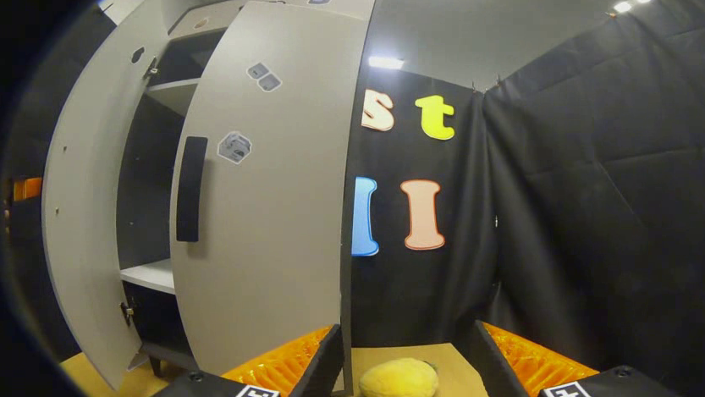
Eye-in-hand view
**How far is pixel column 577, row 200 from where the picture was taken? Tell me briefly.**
Looks like 60.4 centimetres.

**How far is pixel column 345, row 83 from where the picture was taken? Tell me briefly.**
Looks like 39.9 centimetres.

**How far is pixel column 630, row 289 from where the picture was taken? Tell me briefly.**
Looks like 36.8 centimetres.

